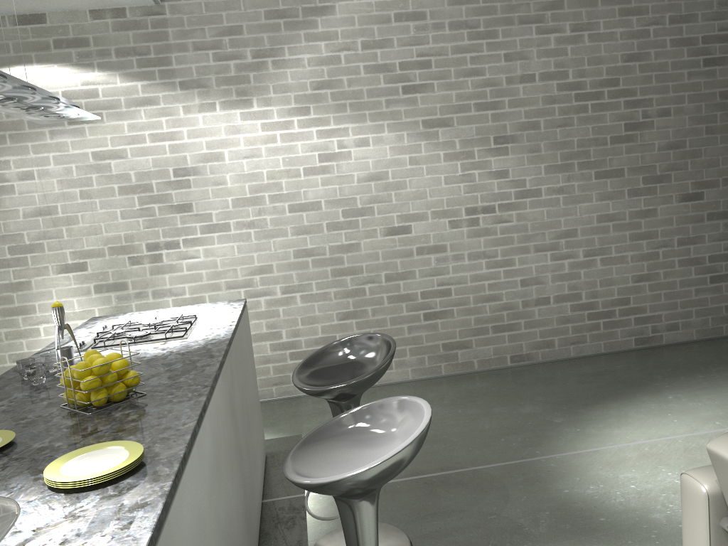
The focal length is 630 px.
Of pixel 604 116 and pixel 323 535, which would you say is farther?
pixel 604 116

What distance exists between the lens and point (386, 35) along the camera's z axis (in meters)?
4.68

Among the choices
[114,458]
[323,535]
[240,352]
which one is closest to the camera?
[114,458]

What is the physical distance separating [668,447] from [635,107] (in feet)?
9.12

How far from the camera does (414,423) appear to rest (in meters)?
1.84

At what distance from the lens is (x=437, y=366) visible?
5.05 metres

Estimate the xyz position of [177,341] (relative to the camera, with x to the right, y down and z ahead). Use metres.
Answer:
(-0.83, 0.30, 2.79)

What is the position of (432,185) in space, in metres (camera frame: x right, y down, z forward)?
(0.53, -0.68, 4.86)

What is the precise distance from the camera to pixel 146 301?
4.71m

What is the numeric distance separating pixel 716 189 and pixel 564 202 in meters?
1.29

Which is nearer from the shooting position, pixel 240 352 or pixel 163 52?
pixel 240 352

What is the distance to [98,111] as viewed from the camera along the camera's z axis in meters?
4.51

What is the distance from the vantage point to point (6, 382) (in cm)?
240

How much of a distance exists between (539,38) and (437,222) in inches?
63.3

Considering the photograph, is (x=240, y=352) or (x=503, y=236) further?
(x=503, y=236)

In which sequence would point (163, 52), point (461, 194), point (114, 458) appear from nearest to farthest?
point (114, 458), point (163, 52), point (461, 194)

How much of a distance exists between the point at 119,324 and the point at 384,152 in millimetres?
2435

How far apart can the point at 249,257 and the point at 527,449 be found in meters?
2.42

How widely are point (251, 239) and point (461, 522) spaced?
8.72 ft

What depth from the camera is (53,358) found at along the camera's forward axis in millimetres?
2470

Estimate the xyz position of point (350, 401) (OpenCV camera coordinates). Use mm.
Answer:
(-56, 522, 2564)

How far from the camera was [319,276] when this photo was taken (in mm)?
4843

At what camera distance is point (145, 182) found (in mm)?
4608
